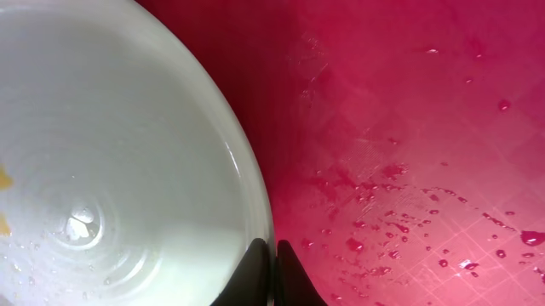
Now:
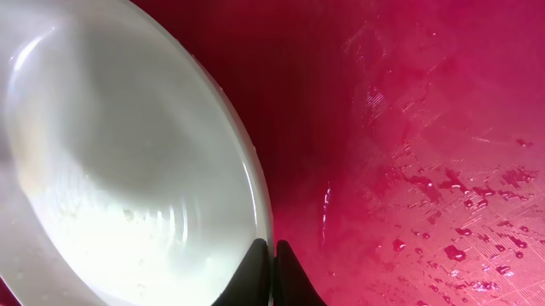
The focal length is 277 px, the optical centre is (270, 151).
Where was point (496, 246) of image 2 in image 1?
[386, 234]
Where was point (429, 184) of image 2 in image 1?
[326, 184]
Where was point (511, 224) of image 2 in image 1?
[395, 213]
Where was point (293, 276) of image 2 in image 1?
on the gripper
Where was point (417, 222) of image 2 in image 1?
[320, 220]
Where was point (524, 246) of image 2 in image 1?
[407, 231]
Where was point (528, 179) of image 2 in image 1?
[402, 172]
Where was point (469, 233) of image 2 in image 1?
[364, 225]
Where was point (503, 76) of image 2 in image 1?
[371, 84]
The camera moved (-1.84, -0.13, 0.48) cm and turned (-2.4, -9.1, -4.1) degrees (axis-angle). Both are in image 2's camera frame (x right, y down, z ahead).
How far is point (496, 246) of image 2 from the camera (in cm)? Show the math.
Same point in image 1: (386, 234)
Lens distortion: small
Without the rotation = (386, 234) rotated by (2.4, 9.1, 4.1) degrees = (433, 238)
Parallax in x = 433 - 496 = -63 px
Pixels from centre = 433 - 270 = 163 px
Depth = (focal length × move right - pixels from centre × move ahead) / parallax = (277 × (-1.84) - 163 × 0.48) / (-63) = (-509.68 - 78.24) / (-63) = -587.92 / (-63) = 9.3 cm
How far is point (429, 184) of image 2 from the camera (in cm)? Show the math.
Same point in image 1: (326, 184)
Lens distortion: small
Without the rotation = (326, 184) rotated by (2.4, 9.1, 4.1) degrees = (371, 179)
Parallax in x = 371 - 429 = -58 px
Pixels from centre = 371 - 270 = 101 px
Depth = (focal length × move right - pixels from centre × move ahead) / parallax = (277 × (-1.84) - 101 × 0.48) / (-58) = (-509.68 - 48.48) / (-58) = -558.16 / (-58) = 9.6 cm
